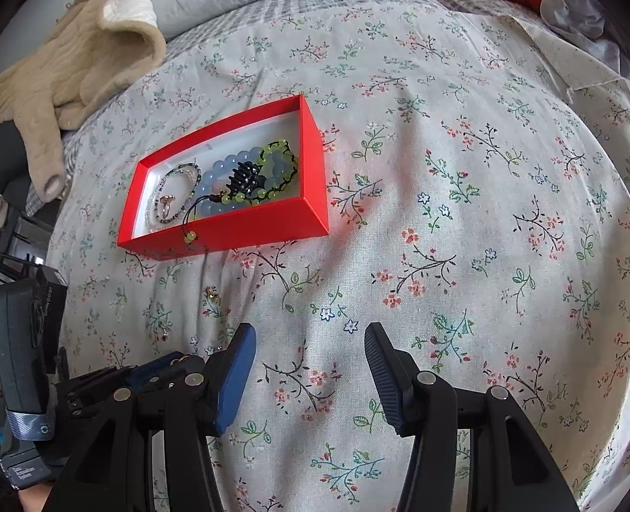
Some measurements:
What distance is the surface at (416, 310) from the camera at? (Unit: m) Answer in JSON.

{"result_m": 0.157}

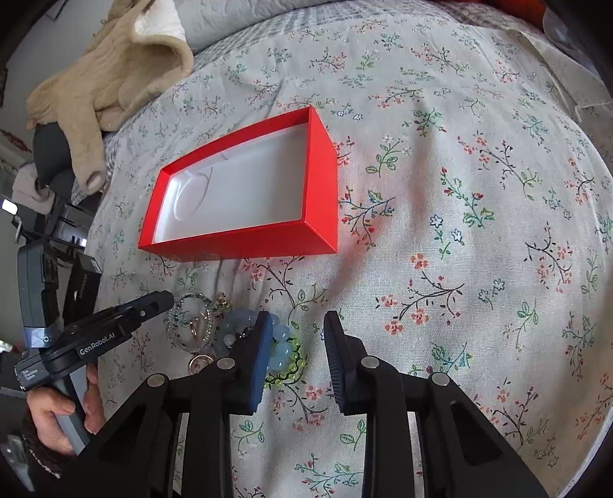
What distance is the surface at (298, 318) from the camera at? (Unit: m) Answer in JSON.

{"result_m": 0.163}

